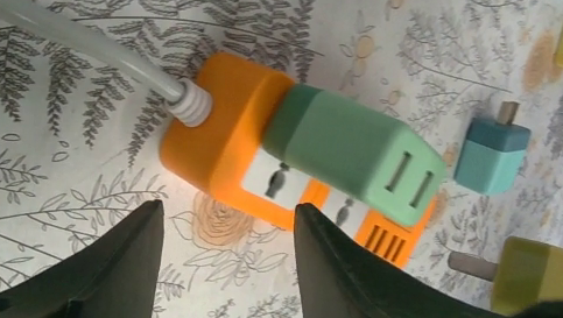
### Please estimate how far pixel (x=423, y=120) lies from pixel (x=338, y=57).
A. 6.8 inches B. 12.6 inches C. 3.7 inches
C.

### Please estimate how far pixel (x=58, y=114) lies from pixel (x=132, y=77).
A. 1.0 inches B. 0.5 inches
A.

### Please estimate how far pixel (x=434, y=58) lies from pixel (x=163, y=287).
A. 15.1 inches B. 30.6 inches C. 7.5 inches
C.

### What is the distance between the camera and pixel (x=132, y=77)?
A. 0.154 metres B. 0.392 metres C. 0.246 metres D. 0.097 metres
A.

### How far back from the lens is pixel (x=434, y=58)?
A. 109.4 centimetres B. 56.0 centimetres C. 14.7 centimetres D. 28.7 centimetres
D.

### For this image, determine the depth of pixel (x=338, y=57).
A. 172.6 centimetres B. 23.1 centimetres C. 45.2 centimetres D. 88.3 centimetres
B.

